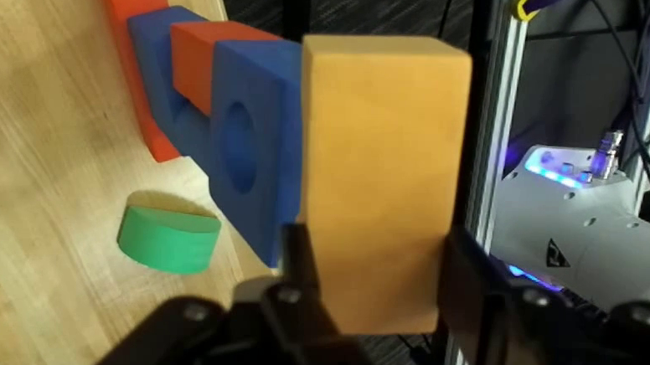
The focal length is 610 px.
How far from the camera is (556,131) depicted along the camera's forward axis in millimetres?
842

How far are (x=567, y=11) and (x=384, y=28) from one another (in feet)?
3.157

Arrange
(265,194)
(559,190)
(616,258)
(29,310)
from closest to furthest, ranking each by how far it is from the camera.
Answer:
(265,194) < (29,310) < (616,258) < (559,190)

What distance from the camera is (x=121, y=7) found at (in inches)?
15.34

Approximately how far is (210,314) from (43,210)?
395 mm

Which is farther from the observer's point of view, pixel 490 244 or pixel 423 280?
pixel 490 244

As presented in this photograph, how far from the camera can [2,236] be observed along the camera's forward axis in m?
0.449

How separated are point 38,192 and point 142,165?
0.266 feet

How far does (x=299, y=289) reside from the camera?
12.5cm

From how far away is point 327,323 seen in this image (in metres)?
0.112

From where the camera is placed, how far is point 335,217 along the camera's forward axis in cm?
16.4

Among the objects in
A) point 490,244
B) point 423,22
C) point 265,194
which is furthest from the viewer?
point 423,22

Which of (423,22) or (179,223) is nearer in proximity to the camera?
(179,223)

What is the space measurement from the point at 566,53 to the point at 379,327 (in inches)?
27.98

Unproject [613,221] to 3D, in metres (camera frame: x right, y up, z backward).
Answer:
(0.326, -0.045, -0.737)

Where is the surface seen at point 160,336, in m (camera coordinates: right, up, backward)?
(-0.029, -0.027, -0.106)

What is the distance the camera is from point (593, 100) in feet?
2.748

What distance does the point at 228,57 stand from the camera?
25.3 centimetres

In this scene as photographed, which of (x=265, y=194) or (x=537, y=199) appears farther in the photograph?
(x=537, y=199)

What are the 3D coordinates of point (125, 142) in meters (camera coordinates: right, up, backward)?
(-0.156, 0.031, -0.466)

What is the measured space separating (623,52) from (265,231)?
0.707m

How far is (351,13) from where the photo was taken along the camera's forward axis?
1.633 m

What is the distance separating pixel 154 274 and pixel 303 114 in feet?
1.310
